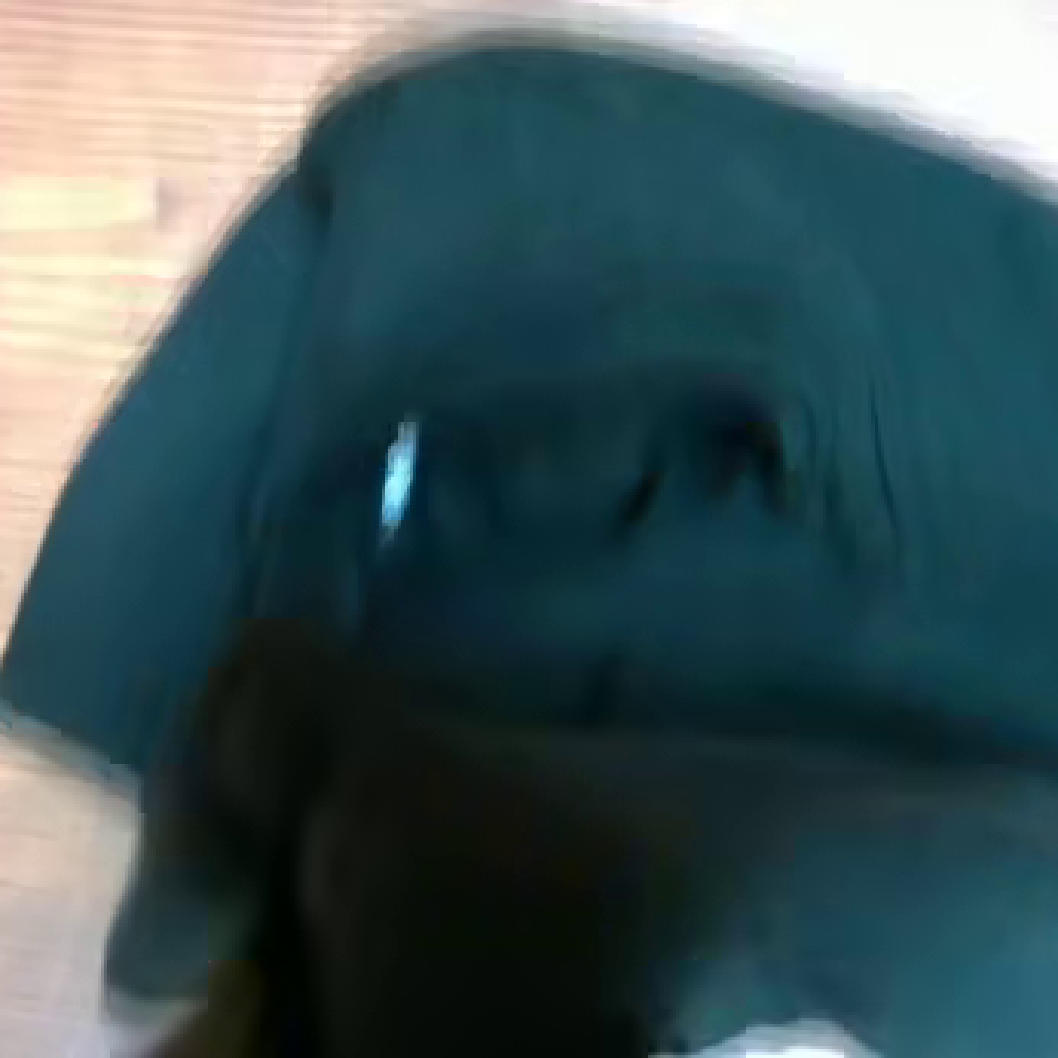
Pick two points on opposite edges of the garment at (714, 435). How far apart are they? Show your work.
True size ~ 16.8 cm
Opposite edges: (691, 742), (742, 77)
Size in pixels = sqrt((742 - 691)**2 + (742 - 77)**2) = 667 px
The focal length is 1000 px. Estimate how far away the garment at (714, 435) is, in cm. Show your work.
Distance from the camera = focal length * true size / size in pixels = 1000 * 16.8 / 667 = 25.2 cm
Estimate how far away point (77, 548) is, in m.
0.258
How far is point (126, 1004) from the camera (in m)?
0.257
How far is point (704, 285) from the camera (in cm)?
24.2
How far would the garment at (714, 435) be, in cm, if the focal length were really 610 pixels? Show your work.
Distance from the camera = focal length * true size / size in pixels = 610 * 16.8 / 667 = 15.4 cm
